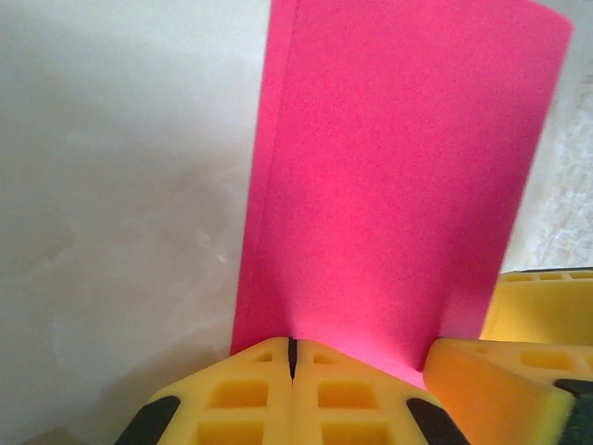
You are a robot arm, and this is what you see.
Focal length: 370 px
Tell me whether pixel column 200, row 136 is closer to the camera than pixel column 508, row 268. True or false? Answer: True.
How far back from pixel column 68, row 394 is pixel column 311, row 172 along the optical axis? Answer: Approx. 2.1cm.
quick q: pixel column 393, row 133 under 20cm from the cam? True or false? Answer: True.
What's the range from the camera to pixel column 382, row 265? Answer: Approx. 10.2cm.
How far is pixel column 443, row 384 from me, looking through this camera? Answer: Approx. 10.2cm.
